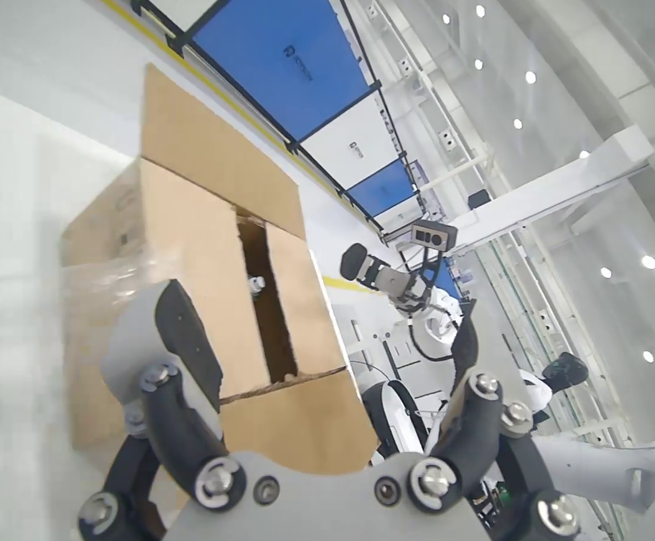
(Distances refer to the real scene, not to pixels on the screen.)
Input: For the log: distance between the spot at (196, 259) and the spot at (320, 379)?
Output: 0.2 m.
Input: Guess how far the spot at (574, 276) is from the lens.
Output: 8.0 m.
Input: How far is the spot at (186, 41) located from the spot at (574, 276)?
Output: 10.2 m.
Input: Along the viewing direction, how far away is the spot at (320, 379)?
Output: 0.4 m.
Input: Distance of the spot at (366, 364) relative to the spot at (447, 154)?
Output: 7.5 m.
